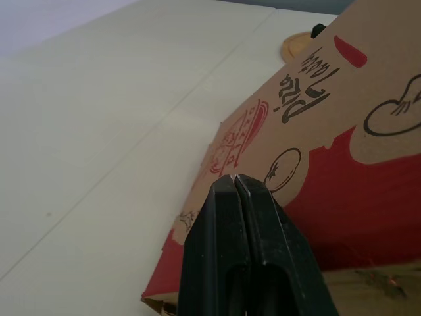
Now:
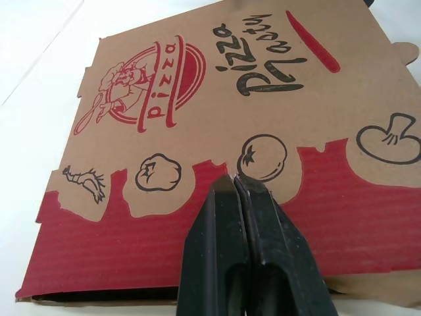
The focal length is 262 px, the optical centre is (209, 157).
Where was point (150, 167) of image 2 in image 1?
hidden
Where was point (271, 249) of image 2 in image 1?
on the gripper
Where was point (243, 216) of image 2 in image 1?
on the gripper
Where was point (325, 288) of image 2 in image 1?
on the gripper
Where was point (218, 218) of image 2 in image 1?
on the gripper
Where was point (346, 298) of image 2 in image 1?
out of view
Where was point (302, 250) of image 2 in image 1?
on the gripper
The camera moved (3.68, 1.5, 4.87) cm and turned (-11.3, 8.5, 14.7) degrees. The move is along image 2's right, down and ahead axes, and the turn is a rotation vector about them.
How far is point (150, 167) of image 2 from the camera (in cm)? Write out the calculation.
In image 1: hidden, so can't triangulate
Depth by eye ≈ 12.5 cm
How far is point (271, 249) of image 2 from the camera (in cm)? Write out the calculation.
In image 1: it moves with the camera, so can't triangulate
Depth by eye ≈ 5.9 cm
